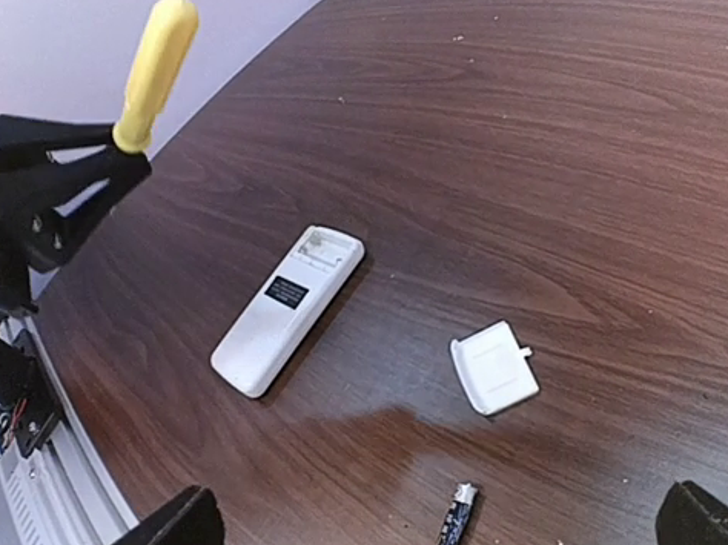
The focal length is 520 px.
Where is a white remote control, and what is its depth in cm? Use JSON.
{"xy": [249, 356], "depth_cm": 32.7}
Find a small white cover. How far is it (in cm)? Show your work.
Location: (489, 360)
Opposite edges: (461, 382), (530, 353)
Size in the image = √((530 - 461)² + (382 - 353)²) = 75 px
Actual size ≈ 4.1 cm
Depth = focal length × actual size / size in the image = 520 × 4.1 / 75 = 28.4 cm
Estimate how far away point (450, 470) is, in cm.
25.3
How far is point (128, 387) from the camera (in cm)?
37.8
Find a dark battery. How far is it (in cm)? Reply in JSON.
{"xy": [458, 516], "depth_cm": 22.8}
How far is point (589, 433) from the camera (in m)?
0.24
